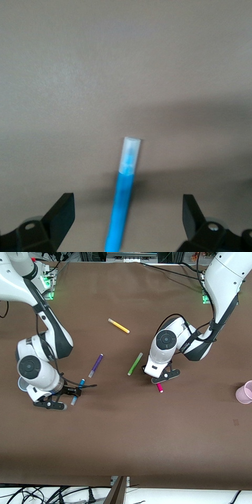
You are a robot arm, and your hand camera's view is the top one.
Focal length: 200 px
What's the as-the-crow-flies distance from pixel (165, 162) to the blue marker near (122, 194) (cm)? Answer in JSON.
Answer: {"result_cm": 5.6}
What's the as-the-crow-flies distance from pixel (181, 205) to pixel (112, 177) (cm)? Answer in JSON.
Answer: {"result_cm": 7.9}
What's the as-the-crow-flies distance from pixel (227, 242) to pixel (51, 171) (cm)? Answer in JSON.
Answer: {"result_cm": 18.3}
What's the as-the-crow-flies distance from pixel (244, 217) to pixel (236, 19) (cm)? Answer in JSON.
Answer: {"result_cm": 19.7}
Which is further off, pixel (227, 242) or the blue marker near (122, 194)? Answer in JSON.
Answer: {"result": "blue marker near (122, 194)"}
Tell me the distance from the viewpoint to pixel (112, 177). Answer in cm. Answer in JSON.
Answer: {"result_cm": 21.7}
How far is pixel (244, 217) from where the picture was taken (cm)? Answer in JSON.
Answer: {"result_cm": 20.2}
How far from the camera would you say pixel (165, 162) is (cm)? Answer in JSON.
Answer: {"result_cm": 20.6}
